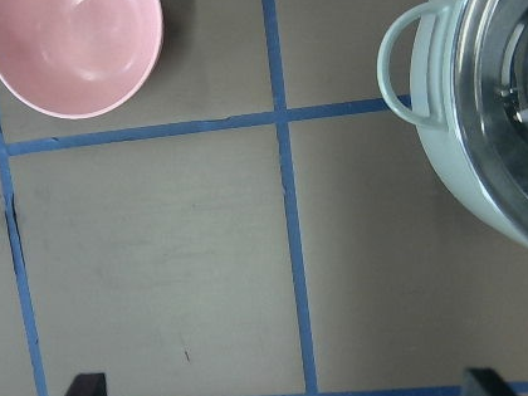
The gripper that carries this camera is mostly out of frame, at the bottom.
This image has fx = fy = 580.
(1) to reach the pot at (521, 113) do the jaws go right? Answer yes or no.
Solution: yes
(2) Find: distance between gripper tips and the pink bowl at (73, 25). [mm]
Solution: around 372 millimetres
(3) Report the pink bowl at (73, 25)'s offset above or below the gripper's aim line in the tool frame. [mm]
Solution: up 143 millimetres
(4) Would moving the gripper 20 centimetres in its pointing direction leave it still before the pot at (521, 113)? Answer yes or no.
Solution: yes
